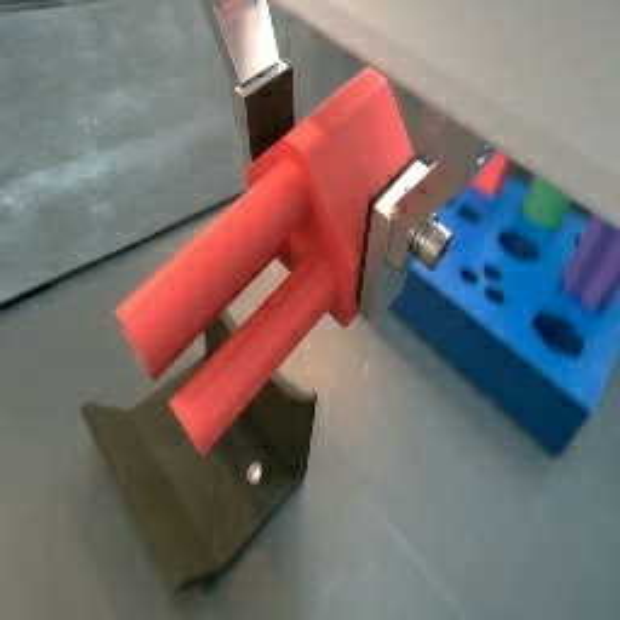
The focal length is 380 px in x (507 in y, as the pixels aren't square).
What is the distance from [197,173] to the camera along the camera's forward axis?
458 mm

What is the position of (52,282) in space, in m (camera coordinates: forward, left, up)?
(0.371, 0.248, 0.021)

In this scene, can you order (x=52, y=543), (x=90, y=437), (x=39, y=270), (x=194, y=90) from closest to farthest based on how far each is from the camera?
(x=52, y=543)
(x=90, y=437)
(x=39, y=270)
(x=194, y=90)

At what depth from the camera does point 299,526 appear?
0.262 metres

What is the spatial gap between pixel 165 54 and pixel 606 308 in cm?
51.5

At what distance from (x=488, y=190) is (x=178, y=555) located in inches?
17.04

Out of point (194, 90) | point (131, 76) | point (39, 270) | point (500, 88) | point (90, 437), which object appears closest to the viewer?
point (500, 88)

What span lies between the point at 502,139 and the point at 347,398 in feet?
0.891

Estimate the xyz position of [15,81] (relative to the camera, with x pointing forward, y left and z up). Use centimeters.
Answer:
(36.7, 28.1, 16.8)

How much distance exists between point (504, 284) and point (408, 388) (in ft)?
0.396

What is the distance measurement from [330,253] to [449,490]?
225 millimetres

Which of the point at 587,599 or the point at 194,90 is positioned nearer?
the point at 587,599

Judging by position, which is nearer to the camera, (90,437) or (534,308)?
(90,437)

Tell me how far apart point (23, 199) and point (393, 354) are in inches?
14.67

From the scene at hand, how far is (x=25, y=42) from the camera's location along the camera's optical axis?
1.229 feet

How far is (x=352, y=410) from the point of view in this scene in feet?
1.051

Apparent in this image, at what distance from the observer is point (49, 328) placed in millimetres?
340

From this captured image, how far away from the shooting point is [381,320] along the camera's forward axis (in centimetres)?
38.5

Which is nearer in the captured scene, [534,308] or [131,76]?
[534,308]

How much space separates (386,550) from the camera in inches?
10.15

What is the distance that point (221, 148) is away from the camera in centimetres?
47.9

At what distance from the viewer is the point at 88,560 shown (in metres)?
0.237

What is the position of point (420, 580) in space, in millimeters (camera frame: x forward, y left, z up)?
(249, -78, -134)
